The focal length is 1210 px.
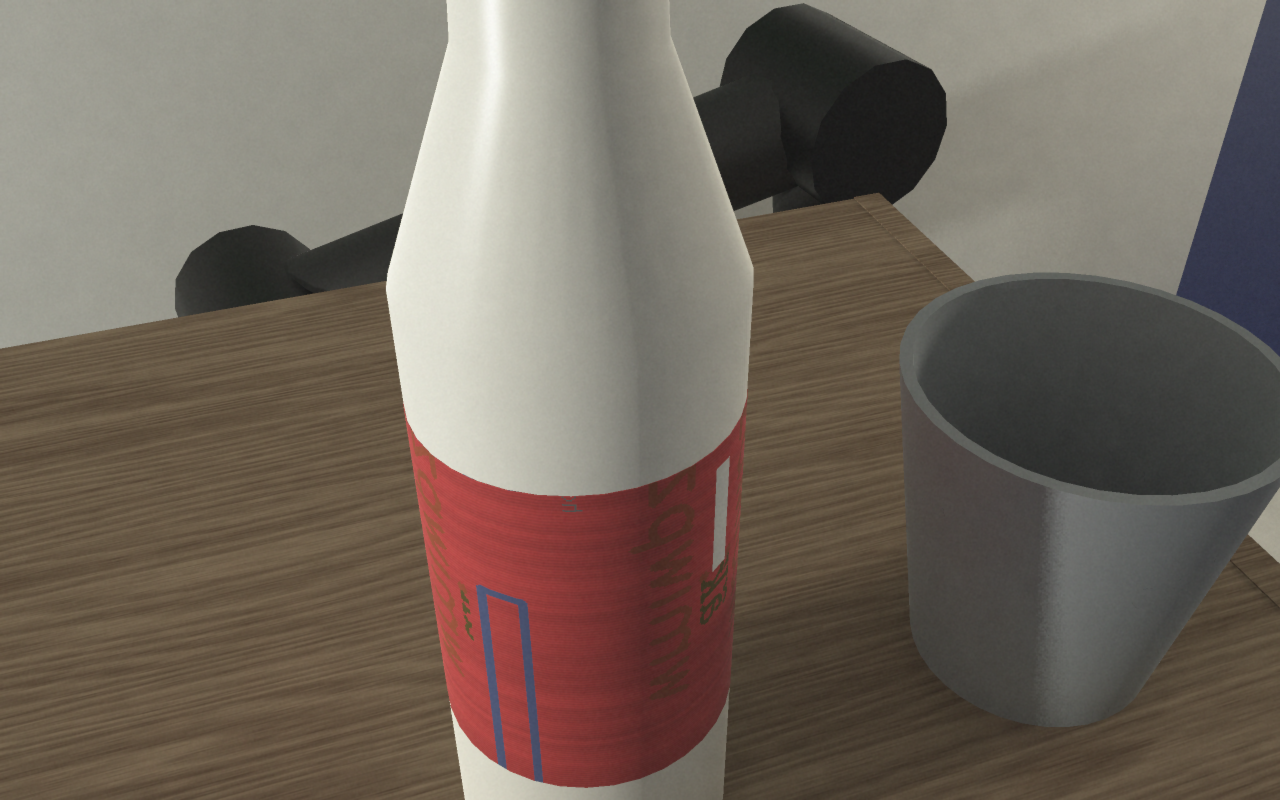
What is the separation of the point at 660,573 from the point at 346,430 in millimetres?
208

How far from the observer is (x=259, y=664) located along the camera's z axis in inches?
12.24

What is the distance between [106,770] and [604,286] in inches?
7.68

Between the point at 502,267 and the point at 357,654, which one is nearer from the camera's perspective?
the point at 502,267

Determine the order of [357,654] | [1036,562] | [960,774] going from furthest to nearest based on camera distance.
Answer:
[357,654], [960,774], [1036,562]

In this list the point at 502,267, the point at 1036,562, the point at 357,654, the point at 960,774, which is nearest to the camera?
the point at 502,267

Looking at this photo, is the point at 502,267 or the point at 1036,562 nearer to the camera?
the point at 502,267

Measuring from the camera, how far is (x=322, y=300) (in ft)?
1.475

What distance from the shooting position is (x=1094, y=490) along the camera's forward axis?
0.237 meters

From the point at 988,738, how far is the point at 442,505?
16.0cm

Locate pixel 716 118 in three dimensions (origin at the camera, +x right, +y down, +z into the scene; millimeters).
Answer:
(36, -132, 568)

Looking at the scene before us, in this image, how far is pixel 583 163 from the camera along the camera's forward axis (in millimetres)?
166

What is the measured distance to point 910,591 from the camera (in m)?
0.308

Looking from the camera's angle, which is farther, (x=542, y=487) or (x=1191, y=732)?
(x=1191, y=732)

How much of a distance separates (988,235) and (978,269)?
31 mm

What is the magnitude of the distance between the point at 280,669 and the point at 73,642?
57 mm

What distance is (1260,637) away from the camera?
0.316m

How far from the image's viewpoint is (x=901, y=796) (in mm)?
279

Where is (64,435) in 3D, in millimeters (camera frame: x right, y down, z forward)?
(-183, 11, 386)

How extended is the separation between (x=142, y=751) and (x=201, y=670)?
0.084 ft

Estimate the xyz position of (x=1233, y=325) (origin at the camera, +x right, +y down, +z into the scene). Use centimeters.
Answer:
(13.8, -1.7, 28.2)

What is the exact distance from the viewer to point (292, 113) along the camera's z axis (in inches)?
28.79

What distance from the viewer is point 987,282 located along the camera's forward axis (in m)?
0.298
